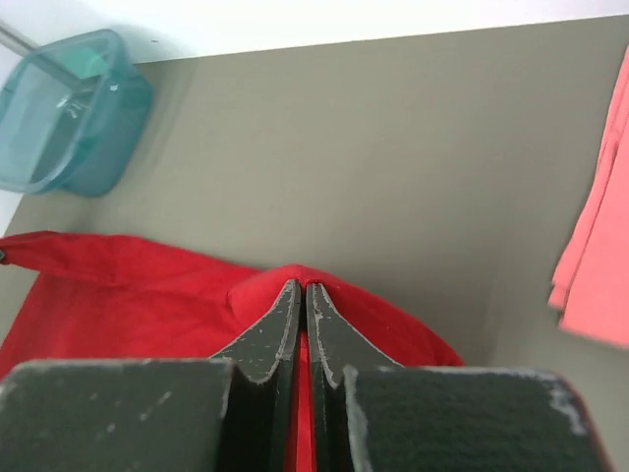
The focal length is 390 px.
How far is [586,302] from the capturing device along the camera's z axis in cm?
21.7

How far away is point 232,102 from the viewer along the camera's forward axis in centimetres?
46.8

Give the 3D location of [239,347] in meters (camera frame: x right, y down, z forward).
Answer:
(-0.017, 0.024, 0.086)

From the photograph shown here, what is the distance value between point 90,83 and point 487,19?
637 mm

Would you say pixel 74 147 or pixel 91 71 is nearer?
pixel 74 147

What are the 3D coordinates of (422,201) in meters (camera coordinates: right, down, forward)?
(0.085, -0.030, 0.305)

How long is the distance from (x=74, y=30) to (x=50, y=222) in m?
0.303

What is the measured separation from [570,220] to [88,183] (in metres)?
0.544

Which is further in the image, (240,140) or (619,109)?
(240,140)

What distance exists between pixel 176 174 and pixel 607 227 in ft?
1.425

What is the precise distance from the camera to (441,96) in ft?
1.068

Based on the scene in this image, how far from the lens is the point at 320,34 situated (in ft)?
1.347

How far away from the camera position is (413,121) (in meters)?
0.332

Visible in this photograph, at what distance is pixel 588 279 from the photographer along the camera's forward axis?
0.722 ft

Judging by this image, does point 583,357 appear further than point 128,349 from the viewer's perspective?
No

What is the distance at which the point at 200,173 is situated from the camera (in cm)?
45.4

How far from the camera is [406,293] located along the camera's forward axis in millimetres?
287

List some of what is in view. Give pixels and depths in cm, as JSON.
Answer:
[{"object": "pink shirt", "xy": [595, 246], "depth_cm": 22.4}]
